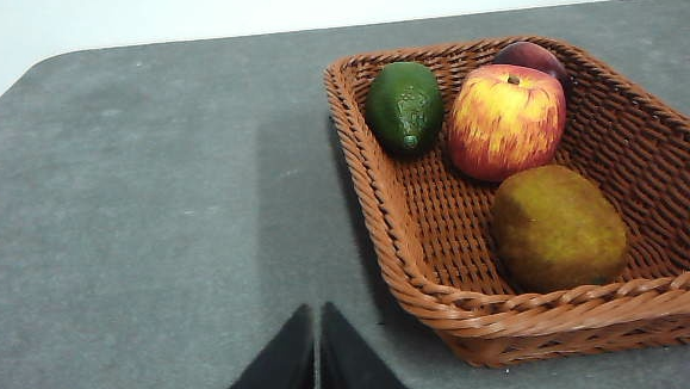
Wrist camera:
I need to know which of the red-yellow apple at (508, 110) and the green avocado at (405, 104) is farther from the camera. The green avocado is more distant.
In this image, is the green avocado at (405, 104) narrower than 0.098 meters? yes
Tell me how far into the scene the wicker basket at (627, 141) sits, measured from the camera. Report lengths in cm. Somewhere near 33.7 centimeters.
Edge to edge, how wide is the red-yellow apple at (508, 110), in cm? 6.7 centimeters
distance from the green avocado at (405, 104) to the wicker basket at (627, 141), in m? They're about 0.138 meters apart.
